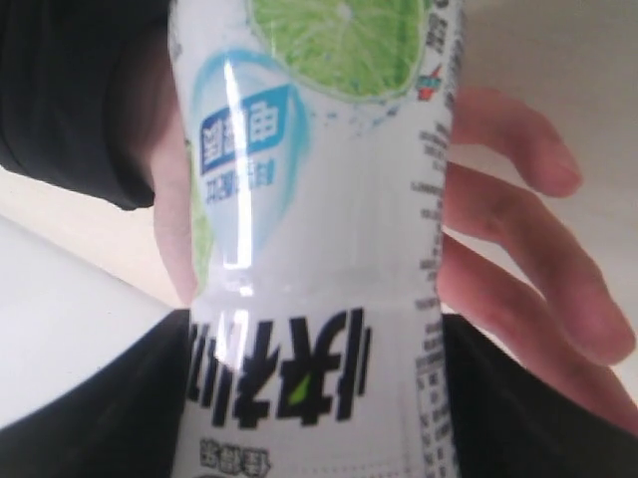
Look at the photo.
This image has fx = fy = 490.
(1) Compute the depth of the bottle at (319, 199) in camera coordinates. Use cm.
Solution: Maybe 8.4 cm.
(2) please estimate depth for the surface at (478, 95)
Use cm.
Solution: The depth is 16.5 cm.
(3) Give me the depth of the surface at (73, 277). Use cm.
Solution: Close to 51.5 cm.
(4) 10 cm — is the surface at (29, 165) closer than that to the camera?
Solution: Nope
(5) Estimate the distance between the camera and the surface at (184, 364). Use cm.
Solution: Maybe 10.4 cm.
